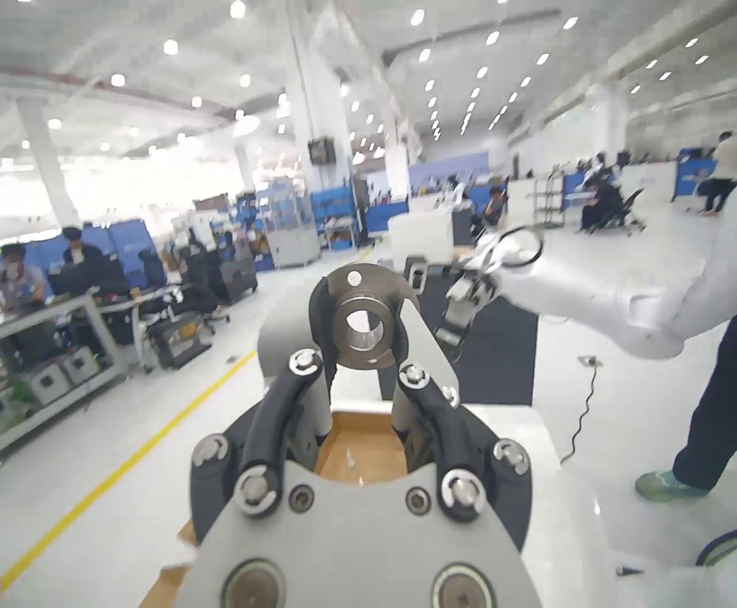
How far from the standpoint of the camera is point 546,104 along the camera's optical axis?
603.7cm

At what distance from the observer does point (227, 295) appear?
438.3cm

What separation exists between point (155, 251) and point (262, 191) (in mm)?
3071

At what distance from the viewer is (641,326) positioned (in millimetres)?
448

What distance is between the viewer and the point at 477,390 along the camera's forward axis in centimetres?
133.3

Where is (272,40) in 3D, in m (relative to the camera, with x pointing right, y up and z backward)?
(-1.628, 5.002, -4.848)

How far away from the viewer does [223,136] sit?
22.622 feet

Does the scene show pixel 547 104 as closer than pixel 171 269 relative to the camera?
No

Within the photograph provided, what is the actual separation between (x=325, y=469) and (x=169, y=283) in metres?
4.342

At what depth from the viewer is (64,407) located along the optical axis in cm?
214.7

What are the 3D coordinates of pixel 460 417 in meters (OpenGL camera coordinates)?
(0.028, -0.031, -0.077)

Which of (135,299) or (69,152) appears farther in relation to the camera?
(69,152)

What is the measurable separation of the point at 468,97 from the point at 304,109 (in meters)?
4.014

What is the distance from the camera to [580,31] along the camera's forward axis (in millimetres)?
5024

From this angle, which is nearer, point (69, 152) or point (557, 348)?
point (557, 348)

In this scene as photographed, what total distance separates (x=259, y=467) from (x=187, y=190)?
848.8 cm

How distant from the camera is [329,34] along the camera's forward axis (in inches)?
178.02
